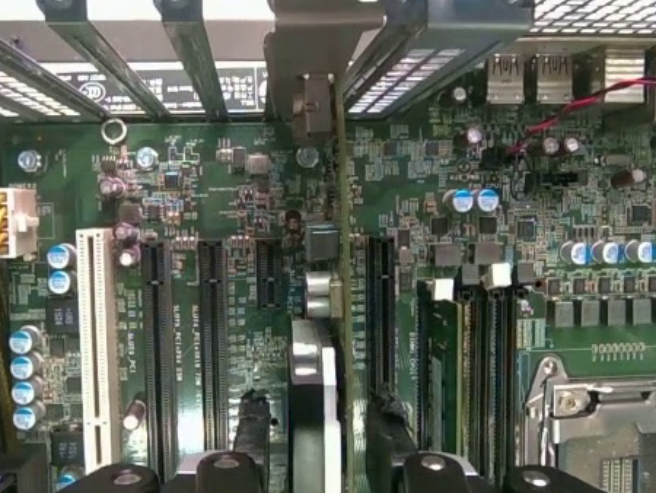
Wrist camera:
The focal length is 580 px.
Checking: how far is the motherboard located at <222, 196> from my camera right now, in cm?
Estimated at 20.8cm.
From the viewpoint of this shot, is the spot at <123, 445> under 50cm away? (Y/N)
Y
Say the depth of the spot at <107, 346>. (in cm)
About 19.7cm.
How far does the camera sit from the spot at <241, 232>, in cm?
Somewhere near 21.0cm.
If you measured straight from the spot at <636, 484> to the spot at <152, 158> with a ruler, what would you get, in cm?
It comes to 22.6cm.
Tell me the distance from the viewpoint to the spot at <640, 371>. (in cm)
About 23.2cm from the camera.
